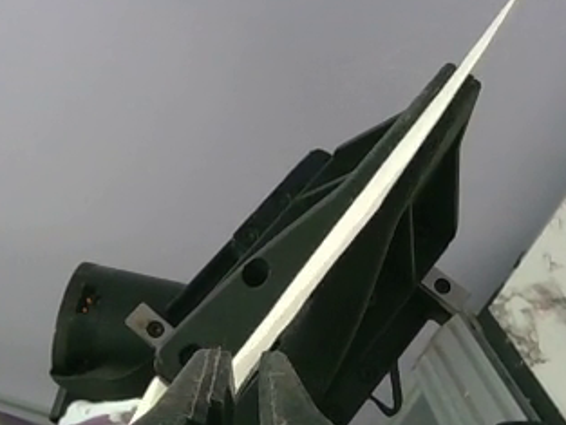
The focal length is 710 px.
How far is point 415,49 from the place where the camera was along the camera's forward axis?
0.667 metres

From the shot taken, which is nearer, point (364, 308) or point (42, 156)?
point (364, 308)

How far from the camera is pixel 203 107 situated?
0.662 metres

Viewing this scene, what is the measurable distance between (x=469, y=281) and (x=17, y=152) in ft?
1.577

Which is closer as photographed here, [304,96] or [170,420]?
[170,420]

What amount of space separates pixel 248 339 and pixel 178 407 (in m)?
0.105

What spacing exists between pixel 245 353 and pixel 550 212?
0.622m

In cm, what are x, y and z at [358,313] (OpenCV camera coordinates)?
(2.2, 3.0, 20.8)

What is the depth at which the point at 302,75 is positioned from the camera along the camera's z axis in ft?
2.178

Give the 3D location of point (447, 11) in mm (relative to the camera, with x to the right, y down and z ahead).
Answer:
(148, -180, 659)

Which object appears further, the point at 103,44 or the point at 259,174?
the point at 259,174

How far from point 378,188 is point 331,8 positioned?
0.484 m

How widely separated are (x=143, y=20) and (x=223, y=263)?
0.425 metres

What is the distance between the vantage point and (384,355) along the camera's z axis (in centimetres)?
24.2

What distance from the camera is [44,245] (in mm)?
690

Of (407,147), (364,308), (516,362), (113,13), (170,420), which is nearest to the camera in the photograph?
(170,420)

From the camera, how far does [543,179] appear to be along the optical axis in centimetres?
73.4

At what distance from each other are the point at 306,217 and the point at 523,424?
0.492 meters

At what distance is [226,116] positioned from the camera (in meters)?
0.668

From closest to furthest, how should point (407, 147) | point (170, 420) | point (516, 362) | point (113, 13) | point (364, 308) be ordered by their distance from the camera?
point (170, 420), point (407, 147), point (364, 308), point (113, 13), point (516, 362)

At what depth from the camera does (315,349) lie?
0.697 feet

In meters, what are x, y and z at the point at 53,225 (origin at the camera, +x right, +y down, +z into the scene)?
(-0.222, 0.013, 0.683)

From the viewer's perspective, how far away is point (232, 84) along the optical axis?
65.8cm
